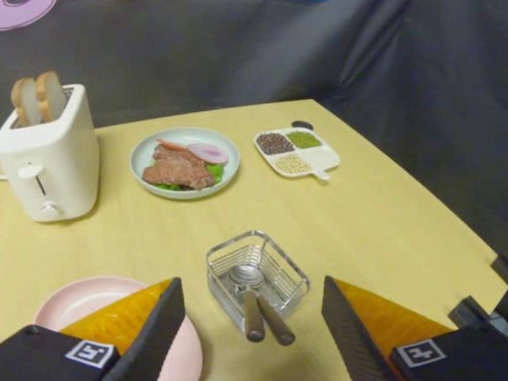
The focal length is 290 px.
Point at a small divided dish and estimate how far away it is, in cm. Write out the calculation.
Location: (297, 152)
Endpoints: (258, 149), (339, 156)
Size in the image = √((339 − 258)² + (156 − 149)²) = 81 px
True size ≈ 17.3 cm
Distance from the camera = focal length × true size ÷ size in the image = 290 × 17.3 ÷ 81 = 61.9 cm
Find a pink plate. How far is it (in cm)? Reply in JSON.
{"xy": [86, 300], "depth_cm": 26.6}
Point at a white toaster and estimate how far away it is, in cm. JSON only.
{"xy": [51, 160], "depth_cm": 29.6}
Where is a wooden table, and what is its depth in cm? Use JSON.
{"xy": [379, 230], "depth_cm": 45.2}
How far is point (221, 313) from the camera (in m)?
0.304
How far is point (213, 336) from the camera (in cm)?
27.8
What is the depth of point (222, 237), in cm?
40.5
